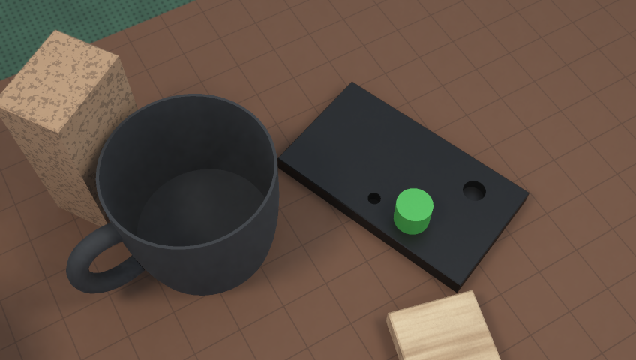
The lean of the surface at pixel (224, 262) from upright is 2°.
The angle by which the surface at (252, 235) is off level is 89°.
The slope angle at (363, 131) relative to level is 0°.
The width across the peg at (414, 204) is 2 centimeters.
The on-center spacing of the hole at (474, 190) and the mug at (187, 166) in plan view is 14 centimeters.
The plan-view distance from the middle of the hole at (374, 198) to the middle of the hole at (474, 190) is 5 centimeters.
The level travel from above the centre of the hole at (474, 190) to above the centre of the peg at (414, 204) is 4 centimeters.
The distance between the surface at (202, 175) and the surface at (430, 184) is 12 centimeters.
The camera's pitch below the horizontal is 60°.
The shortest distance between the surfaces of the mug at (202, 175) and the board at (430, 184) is 2 centimeters.
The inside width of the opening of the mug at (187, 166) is 8 centimeters.
